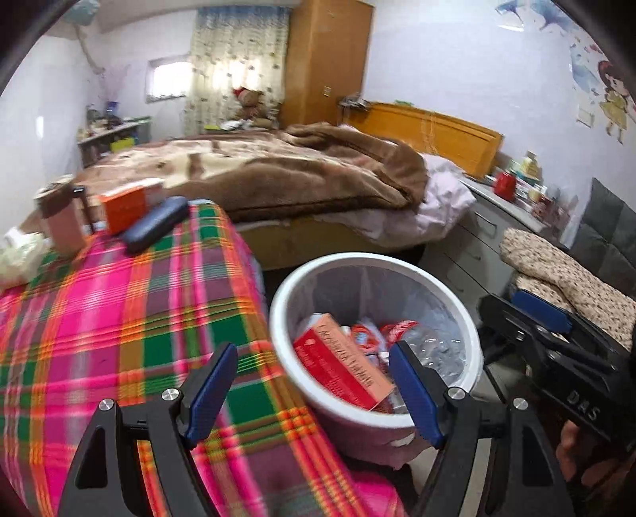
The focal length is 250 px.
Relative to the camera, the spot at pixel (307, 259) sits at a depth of 746mm.
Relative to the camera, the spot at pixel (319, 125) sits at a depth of 1717mm.
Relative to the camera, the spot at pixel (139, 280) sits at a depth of 251mm.
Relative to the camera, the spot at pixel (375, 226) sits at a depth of 699mm.
